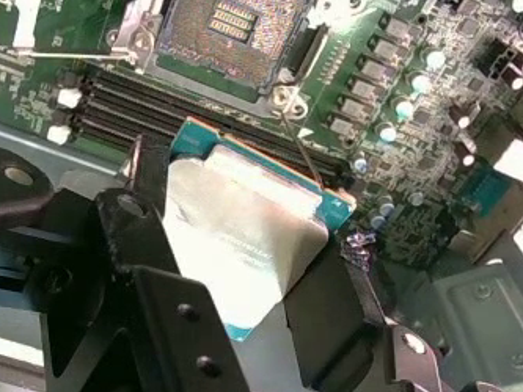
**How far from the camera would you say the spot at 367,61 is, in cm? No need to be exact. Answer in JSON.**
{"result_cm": 30}

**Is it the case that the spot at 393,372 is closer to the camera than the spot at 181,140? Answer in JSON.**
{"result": true}

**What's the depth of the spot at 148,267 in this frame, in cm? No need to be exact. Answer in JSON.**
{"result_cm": 9}

